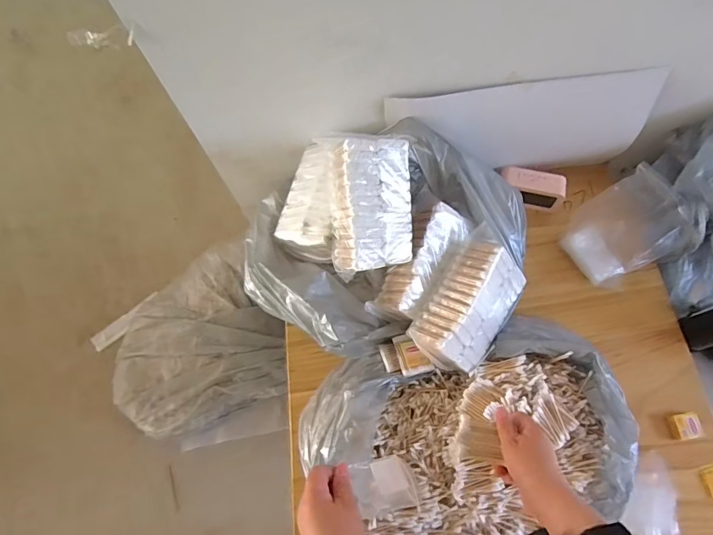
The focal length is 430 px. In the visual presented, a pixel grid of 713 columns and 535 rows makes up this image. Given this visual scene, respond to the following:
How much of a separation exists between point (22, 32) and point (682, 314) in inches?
100.08

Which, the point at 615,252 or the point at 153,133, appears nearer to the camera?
the point at 615,252

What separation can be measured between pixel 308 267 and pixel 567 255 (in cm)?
53.8

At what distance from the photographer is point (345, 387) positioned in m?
0.719

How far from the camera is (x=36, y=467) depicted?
127.6 cm

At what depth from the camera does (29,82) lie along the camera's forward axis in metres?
1.810

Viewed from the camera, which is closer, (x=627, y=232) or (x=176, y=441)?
(x=627, y=232)

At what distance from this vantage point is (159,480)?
4.198ft

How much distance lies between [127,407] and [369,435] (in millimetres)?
900

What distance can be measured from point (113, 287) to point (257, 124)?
97.6 centimetres

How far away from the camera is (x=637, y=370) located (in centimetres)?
81.9

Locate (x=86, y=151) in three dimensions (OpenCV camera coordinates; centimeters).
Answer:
(-99.9, -43.4, 167.9)

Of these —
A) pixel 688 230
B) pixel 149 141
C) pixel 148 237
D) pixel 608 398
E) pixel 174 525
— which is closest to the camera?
pixel 608 398

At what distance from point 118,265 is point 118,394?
17.91 inches

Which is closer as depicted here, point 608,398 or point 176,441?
point 608,398

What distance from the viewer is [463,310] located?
0.666 m

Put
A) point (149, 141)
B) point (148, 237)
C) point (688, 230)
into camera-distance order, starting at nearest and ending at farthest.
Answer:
point (688, 230) < point (148, 237) < point (149, 141)

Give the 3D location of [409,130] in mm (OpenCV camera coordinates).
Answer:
(93, -236, 741)

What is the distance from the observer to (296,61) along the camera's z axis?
75.6 centimetres

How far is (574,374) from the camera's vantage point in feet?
2.301

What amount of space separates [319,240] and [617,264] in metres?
0.596

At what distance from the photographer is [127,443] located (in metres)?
1.309

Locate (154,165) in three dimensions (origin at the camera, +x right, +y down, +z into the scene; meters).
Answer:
(-0.769, -0.392, 1.709)
